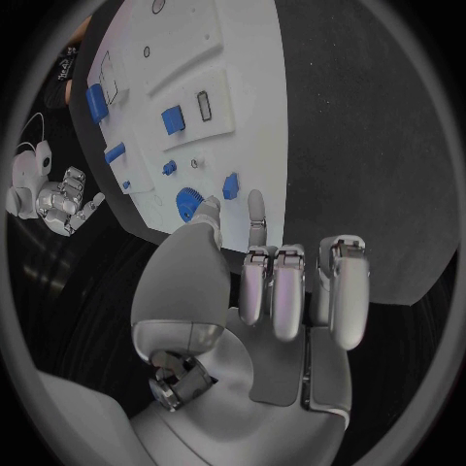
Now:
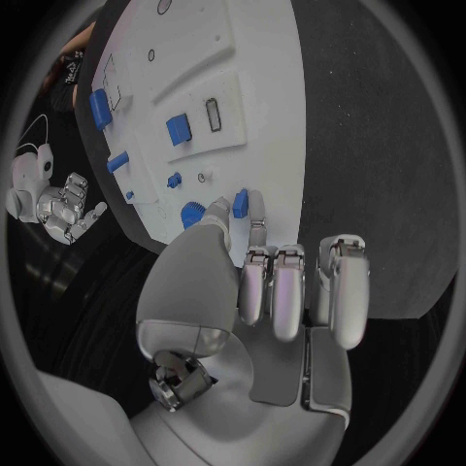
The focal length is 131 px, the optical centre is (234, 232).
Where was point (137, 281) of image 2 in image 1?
[134, 272]
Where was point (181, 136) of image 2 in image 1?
[175, 126]
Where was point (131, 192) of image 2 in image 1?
[128, 182]
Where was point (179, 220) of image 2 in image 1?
[174, 206]
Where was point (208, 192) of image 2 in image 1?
[201, 177]
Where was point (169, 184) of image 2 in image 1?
[164, 172]
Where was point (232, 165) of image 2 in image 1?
[222, 151]
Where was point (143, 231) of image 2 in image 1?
[139, 220]
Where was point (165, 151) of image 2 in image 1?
[160, 141]
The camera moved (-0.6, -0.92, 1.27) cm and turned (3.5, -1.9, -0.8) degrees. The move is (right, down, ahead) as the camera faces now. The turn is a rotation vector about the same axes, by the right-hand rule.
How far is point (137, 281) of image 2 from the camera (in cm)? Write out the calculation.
In image 1: (134, 272)
Lens distortion: too large to triangulate
Depth by eye: about 73.3 cm
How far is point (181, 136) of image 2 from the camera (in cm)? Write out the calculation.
In image 1: (175, 126)
Lens distortion: too large to triangulate
Depth by eye: about 10.4 cm
